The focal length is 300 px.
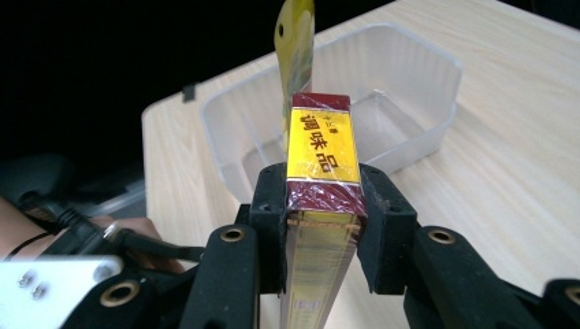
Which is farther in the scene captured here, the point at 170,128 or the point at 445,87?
the point at 170,128

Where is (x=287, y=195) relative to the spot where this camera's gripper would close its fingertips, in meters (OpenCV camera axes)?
(-0.009, 0.001, -0.035)

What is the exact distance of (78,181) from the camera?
1129 mm

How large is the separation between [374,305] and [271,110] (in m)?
0.237

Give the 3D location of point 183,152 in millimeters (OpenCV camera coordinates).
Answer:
(-149, -17, 419)

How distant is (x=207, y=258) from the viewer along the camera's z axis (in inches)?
2.38

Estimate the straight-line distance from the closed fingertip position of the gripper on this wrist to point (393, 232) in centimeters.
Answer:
4.5

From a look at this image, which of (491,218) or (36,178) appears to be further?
(36,178)

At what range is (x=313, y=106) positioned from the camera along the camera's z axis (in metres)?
0.110

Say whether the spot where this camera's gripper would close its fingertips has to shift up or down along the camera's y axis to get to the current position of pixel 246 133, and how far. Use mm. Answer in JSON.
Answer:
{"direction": "up", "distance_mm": 45}

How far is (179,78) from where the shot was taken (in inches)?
37.79

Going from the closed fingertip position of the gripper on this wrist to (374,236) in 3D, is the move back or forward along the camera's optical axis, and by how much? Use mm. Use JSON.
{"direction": "back", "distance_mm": 37}

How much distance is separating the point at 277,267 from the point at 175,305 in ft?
0.081

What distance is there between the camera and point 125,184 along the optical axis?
1.219 m

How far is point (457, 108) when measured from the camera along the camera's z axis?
0.353m

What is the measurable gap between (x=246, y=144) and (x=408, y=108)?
0.205 metres

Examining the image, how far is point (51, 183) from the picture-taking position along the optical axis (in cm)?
36.3

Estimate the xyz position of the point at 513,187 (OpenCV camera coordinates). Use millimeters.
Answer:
(211, 21, 278)

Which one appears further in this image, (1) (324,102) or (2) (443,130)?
(2) (443,130)

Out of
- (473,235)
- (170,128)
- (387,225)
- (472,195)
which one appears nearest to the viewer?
(387,225)

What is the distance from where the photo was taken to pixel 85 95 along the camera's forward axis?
0.904 meters

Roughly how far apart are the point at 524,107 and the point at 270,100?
289mm

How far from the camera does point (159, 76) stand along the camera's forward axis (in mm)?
932

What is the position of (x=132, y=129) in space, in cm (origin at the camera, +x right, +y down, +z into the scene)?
(-55.3, -12.3, 104.0)

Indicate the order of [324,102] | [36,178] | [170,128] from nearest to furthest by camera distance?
[324,102], [36,178], [170,128]

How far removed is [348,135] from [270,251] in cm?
4.4
